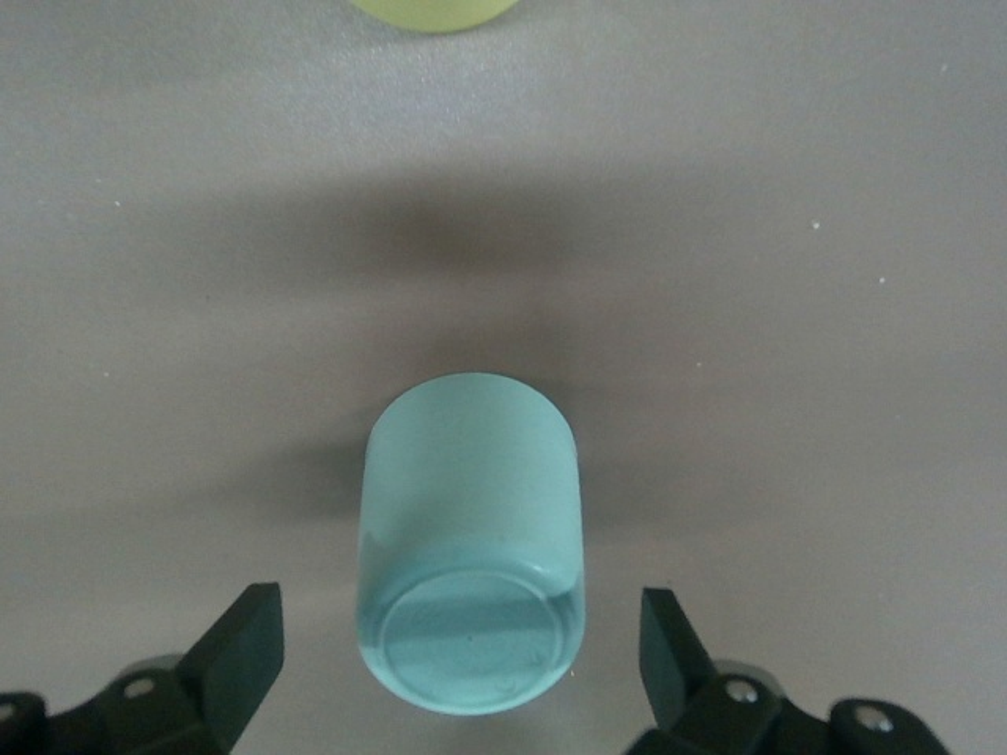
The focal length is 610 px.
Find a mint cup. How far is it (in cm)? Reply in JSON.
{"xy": [469, 585], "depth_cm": 13.7}
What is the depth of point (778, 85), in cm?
17.9
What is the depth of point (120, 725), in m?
0.097
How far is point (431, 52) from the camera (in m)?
0.171
